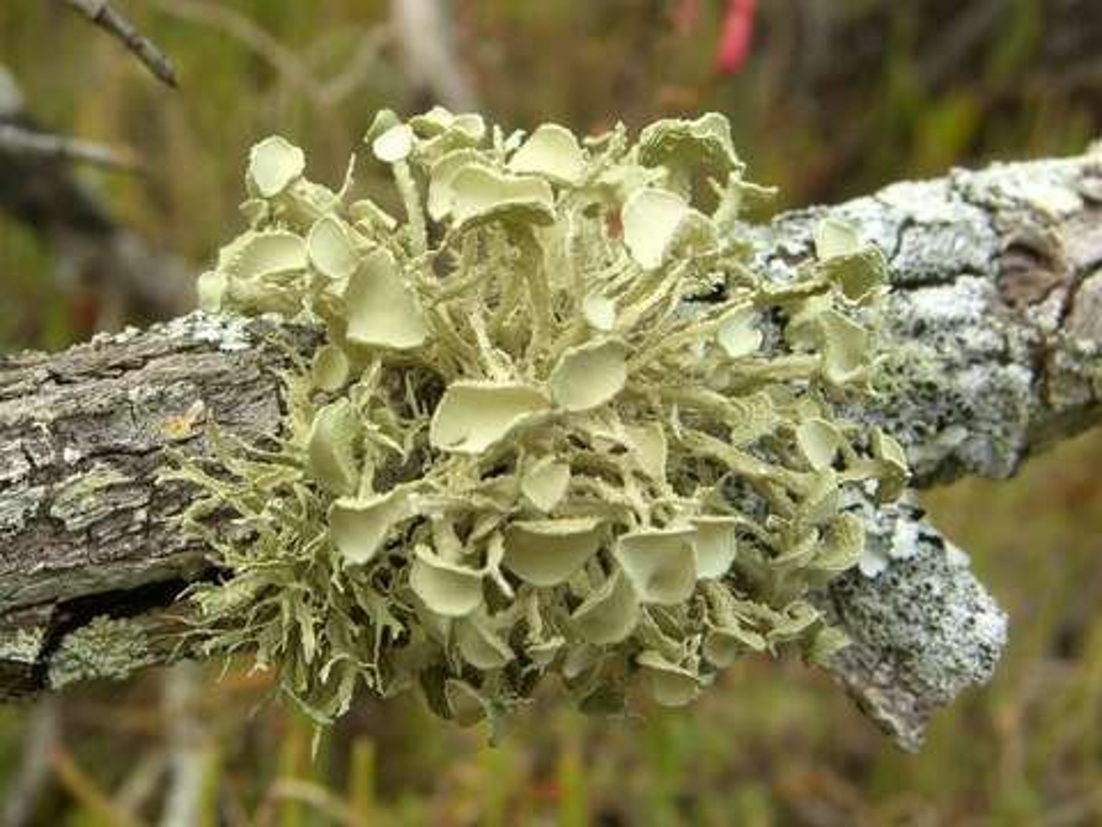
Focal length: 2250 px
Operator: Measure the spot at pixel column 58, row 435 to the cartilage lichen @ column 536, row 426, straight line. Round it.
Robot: The spot at pixel column 58, row 435 and the cartilage lichen @ column 536, row 426 are 3 cm apart.
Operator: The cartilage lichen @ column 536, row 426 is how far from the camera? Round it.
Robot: From where the picture was taken, the cartilage lichen @ column 536, row 426 is about 14 cm away.
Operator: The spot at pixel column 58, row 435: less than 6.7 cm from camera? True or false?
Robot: false
